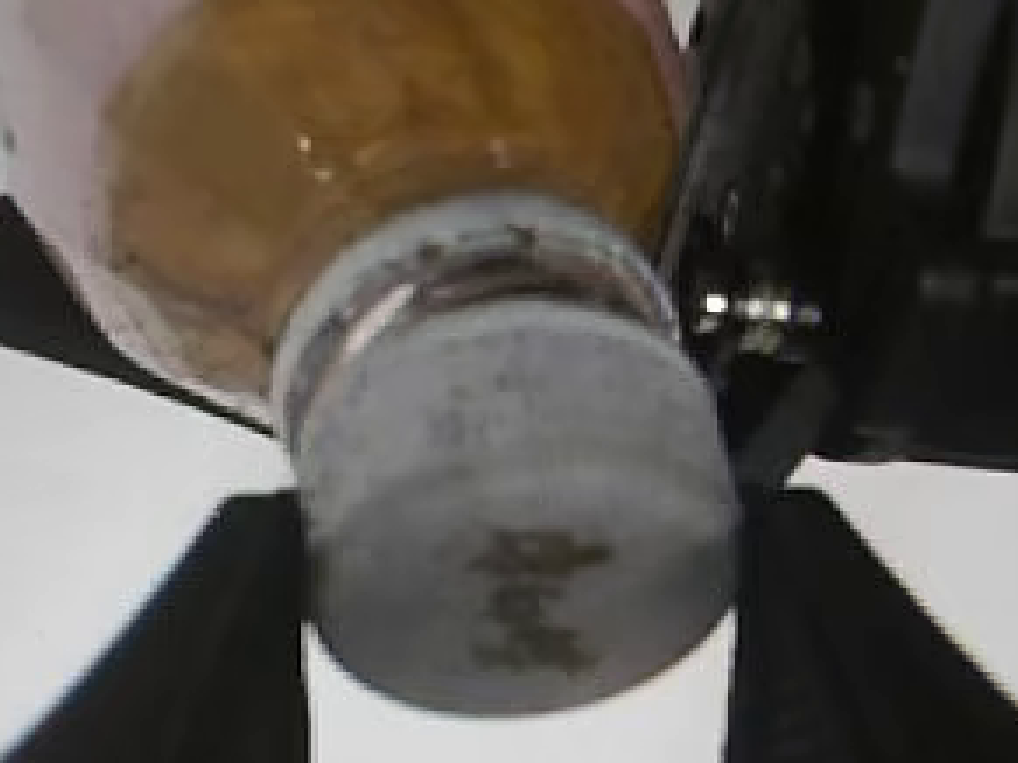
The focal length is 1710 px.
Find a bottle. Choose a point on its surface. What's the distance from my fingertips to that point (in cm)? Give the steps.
Where the fingertips would meet: at (531, 631), depth ≈ 12.1 cm
Bottle: at (341, 92), depth ≈ 13.5 cm
Forward = object depth - fingertip depth = 13.5 - 12.1 = 1.4 cm
Right of the fingertips ≈ -1.5 cm
Down from the fingertips ≈ -3.9 cm
Total distance = sqrt(forward^2 + right^2 + down^2) = sqrt(1.4^2 + (-1.5)^2 + (-3.9)^2) = 4.4 cm
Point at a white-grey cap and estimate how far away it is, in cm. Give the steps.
Position in the image: (495, 414)
Edges: (460, 204), (552, 707)
Size in pixels = sqrt((552 - 460)^2 + (707 - 204)^2) = 511 px
True size ≈ 3.5 cm
Depth = focal length * true size / size in pixels = 1710 * 3.5 / 511 = 11.7 cm
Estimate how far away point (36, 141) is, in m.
0.15
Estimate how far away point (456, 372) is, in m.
0.11
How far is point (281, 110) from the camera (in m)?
0.14
